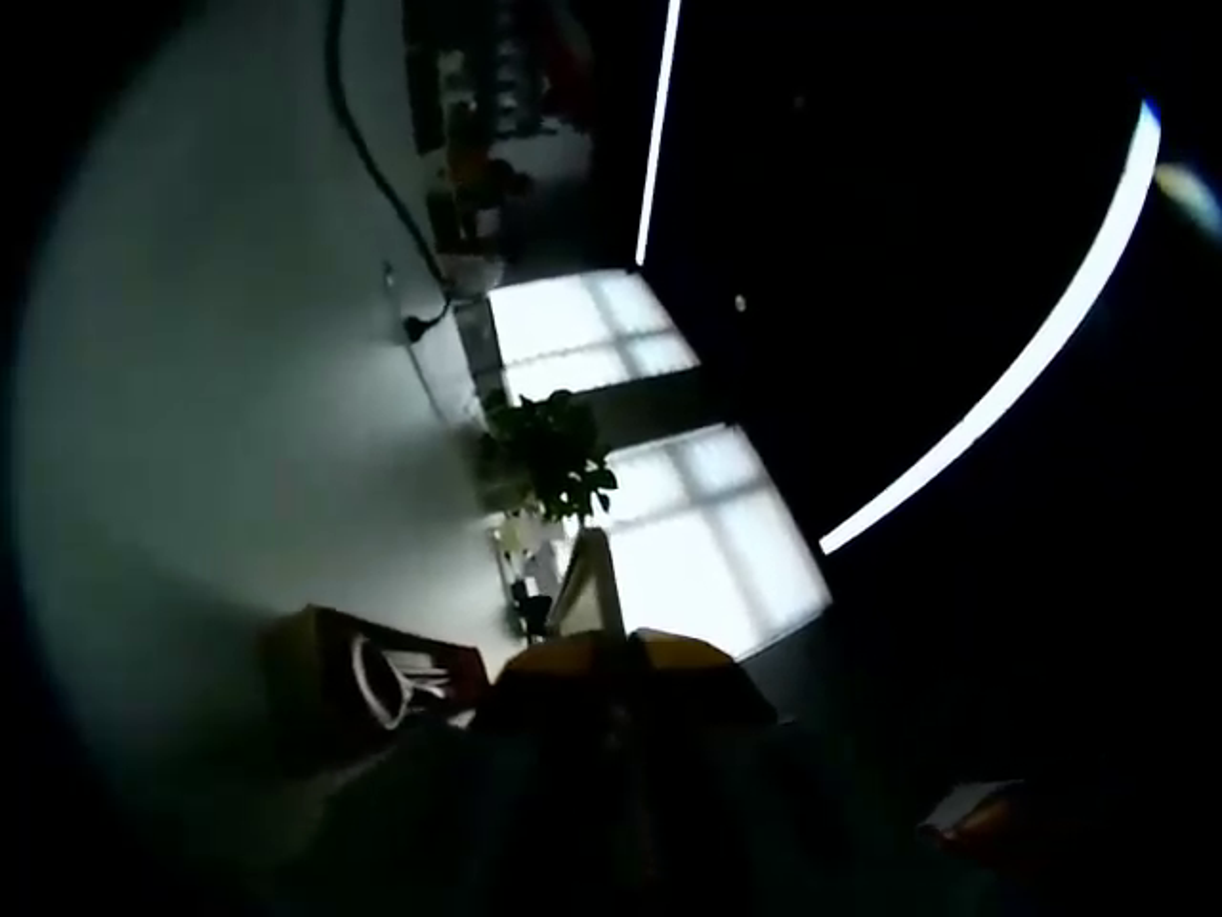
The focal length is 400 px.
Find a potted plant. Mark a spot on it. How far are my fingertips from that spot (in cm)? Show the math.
Where the fingertips would meet: at (614, 606), depth ≈ 12.4 cm
Potted plant: at (541, 449), depth ≈ 105.0 cm
Ahead = object depth - fingertip depth = 105.0 - 12.4 = 92.6 cm
Right of the fingertips ≈ -21.2 cm
Down from the fingertips ≈ -5.9 cm
Total distance = √(ahead² + right² + down²) = √(92.6² + (-21.2)² + (-5.9)²) = 95.2 cm
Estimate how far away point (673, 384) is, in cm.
343.0
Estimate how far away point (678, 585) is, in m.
2.570
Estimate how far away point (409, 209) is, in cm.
53.8
